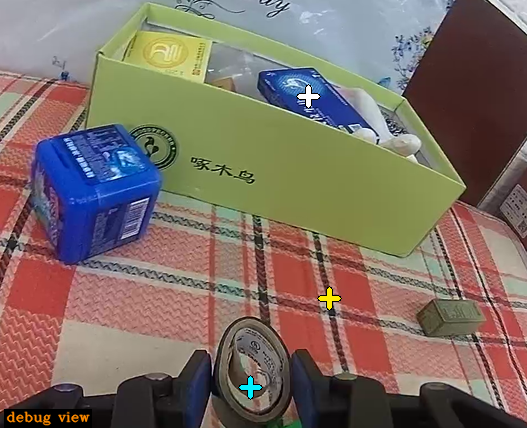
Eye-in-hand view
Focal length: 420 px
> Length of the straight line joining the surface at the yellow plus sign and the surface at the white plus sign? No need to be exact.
My estimate is 16 centimetres.
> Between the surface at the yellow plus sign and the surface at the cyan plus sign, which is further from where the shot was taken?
I think the surface at the yellow plus sign.
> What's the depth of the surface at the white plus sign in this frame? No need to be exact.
It's roughly 33 centimetres from the lens.
